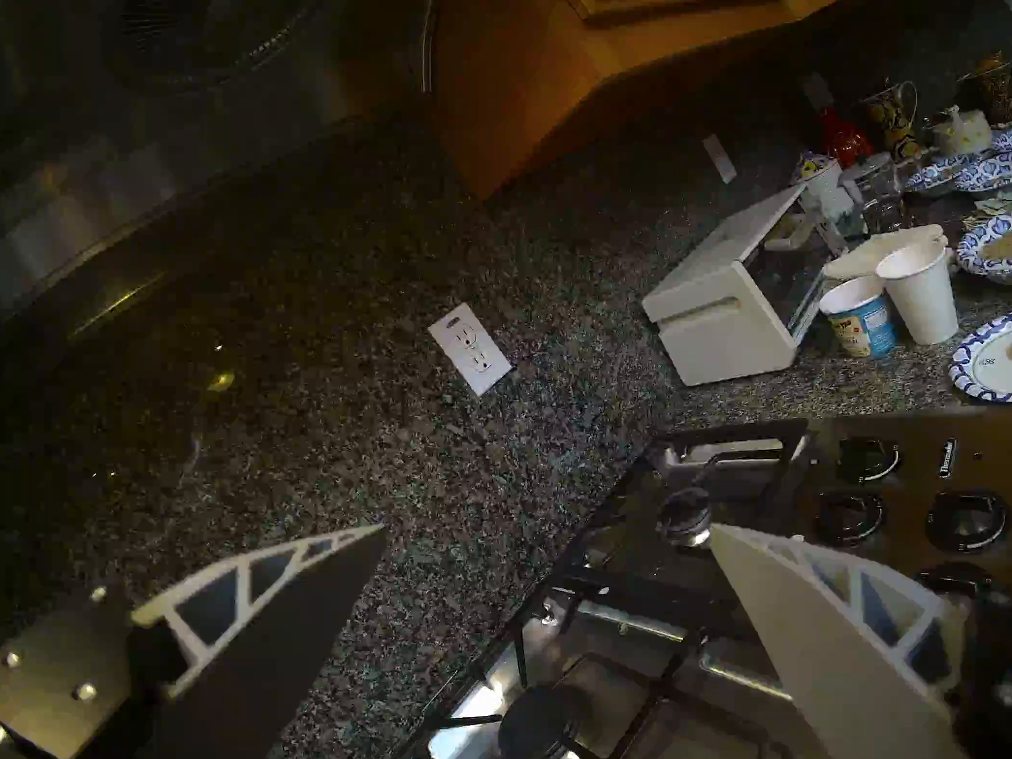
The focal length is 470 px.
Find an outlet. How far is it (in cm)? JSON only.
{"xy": [459, 334], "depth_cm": 62.8}
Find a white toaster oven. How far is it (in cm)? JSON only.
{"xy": [734, 310], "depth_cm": 69.4}
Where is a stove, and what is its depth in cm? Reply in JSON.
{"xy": [627, 741], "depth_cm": 34.2}
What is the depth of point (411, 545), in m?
0.560
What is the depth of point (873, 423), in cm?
48.3
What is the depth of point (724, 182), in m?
1.033
